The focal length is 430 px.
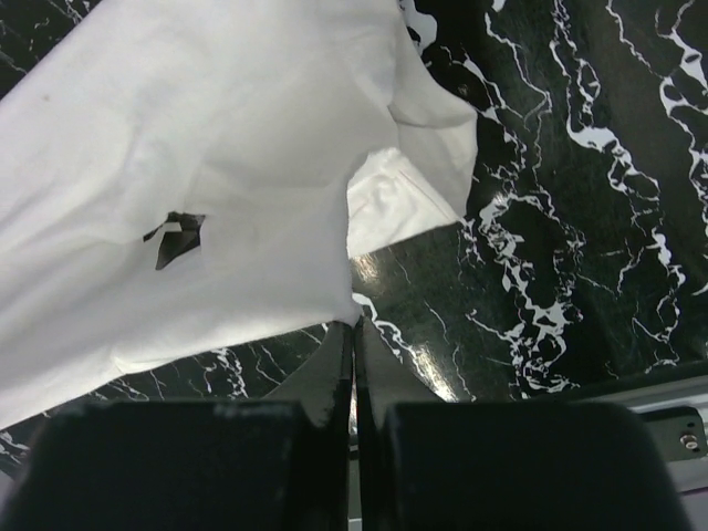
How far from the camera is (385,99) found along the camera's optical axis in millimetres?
274

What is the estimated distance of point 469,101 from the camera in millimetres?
287

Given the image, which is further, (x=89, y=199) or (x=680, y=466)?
(x=680, y=466)

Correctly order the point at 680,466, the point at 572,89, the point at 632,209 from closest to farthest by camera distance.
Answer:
1. the point at 572,89
2. the point at 632,209
3. the point at 680,466

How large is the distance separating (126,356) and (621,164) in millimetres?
410

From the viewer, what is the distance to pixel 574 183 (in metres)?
0.307

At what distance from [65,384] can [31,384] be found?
0.133 feet

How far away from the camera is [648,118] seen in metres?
0.277

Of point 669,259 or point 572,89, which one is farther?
point 669,259

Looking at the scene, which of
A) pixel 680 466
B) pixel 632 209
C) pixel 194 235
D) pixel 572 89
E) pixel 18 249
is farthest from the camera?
pixel 680 466

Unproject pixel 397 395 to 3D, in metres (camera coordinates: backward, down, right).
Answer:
(-0.083, 0.024, 0.008)

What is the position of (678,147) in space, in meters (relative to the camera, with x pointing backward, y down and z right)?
(-0.284, -0.081, 0.212)

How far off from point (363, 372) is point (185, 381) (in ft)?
1.502

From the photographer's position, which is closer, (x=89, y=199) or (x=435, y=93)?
(x=435, y=93)

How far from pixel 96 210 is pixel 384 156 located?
0.257 meters

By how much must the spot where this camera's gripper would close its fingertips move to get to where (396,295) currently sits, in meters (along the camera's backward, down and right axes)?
(-0.235, 0.003, 0.036)

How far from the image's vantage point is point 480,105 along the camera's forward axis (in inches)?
11.34

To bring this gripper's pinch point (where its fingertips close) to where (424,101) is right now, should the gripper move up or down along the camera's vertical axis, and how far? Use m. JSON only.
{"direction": "up", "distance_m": 0.128}

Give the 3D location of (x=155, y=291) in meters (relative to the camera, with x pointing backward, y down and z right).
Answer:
(-0.353, 0.017, -0.166)

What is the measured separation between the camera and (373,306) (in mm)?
396

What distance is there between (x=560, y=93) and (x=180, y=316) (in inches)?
12.39

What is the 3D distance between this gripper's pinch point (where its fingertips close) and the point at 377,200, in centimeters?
15.6

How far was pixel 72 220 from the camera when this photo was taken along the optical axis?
371 mm

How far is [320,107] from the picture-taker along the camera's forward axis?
29.1 cm

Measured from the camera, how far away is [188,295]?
337 millimetres

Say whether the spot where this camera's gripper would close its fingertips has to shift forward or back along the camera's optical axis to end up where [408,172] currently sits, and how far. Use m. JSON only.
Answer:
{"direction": "forward", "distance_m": 0.123}

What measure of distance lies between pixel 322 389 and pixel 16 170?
1.316 feet
